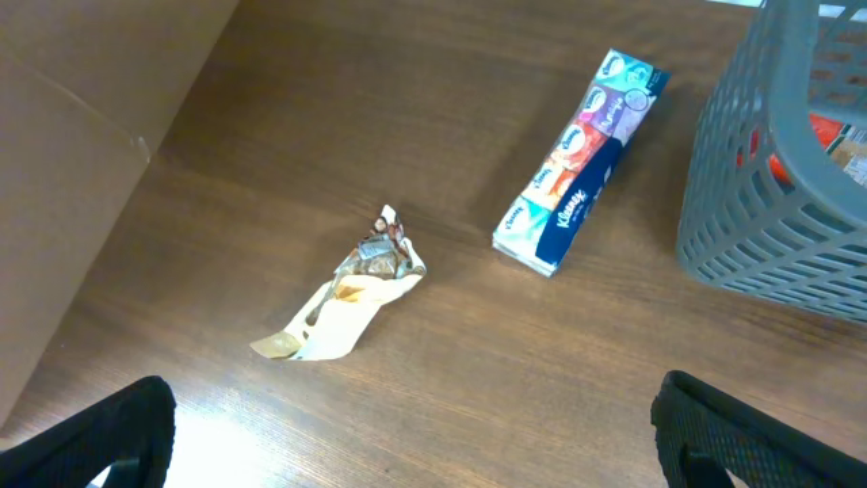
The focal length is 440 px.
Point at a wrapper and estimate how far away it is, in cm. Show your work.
Position in the image: (381, 270)
Edge pixels: (289, 359), (407, 239)
Span in pixels = sqrt((407 - 289)^2 + (359 - 239)^2) = 168 px
True span ≈ 17.2 cm
Distance from the camera = focal length * true span / span in pixels = 440 * 17.2 / 168 = 45.0 cm
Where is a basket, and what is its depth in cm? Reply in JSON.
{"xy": [772, 232], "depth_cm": 28.4}
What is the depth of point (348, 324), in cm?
45.4
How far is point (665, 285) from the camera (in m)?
0.471
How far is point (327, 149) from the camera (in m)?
0.582
